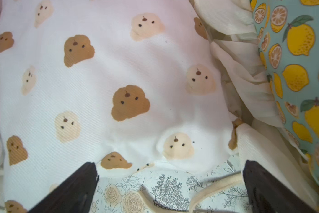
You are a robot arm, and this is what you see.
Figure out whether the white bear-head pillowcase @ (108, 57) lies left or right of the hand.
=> left
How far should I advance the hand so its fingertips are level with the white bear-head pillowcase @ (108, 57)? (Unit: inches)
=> 4.1
